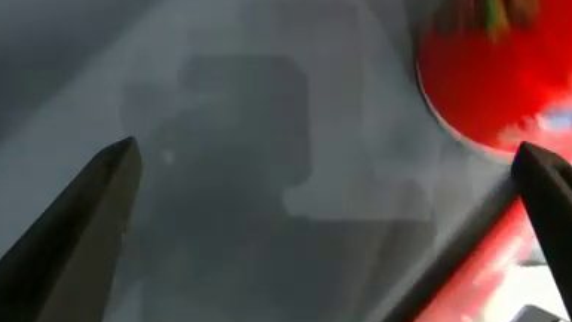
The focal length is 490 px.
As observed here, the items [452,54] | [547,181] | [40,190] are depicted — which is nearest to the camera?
[547,181]

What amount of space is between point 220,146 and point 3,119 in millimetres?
81

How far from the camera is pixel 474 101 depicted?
145mm

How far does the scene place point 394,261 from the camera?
15.3 centimetres

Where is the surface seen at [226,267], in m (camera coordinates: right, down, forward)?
(-0.019, 0.035, 0.157)

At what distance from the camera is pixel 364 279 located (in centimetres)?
15.2

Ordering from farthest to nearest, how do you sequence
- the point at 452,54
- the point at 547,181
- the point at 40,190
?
the point at 40,190 > the point at 452,54 > the point at 547,181

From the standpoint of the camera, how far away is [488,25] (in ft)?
0.406

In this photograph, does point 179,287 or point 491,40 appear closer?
point 491,40

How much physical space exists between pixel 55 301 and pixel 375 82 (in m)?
0.124

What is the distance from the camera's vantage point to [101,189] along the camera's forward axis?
10.5 centimetres

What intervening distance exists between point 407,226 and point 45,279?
0.109 meters

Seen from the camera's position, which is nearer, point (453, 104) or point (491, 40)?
point (491, 40)

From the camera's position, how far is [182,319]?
0.503ft

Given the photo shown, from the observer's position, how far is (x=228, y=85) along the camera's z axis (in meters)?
0.174

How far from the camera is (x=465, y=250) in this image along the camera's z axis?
155mm

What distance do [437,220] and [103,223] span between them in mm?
102

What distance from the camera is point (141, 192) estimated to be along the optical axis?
166mm

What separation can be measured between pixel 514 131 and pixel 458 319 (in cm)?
6.3

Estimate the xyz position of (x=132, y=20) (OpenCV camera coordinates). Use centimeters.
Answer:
(-5.7, -5.3, 18.4)

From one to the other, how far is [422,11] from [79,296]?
0.147 metres

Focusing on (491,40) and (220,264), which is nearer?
(491,40)

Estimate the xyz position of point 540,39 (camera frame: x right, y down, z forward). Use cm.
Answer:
(5.9, -2.8, 11.3)
